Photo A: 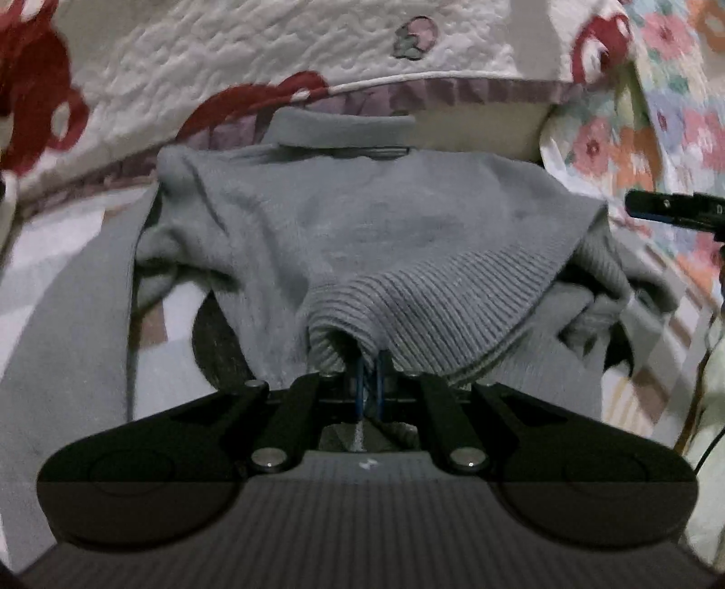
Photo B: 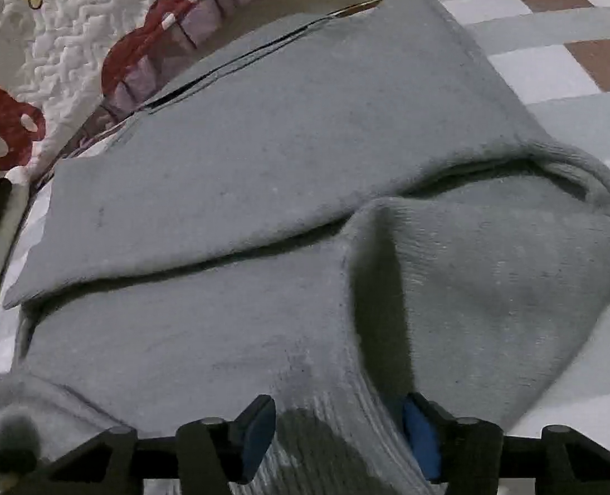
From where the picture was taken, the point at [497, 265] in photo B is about 16 cm away.
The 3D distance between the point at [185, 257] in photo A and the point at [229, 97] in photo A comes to 24 cm.
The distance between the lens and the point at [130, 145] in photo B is 44 cm.
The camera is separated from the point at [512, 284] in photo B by 16 cm.
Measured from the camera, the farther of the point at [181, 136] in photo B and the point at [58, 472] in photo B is the point at [181, 136] in photo B.
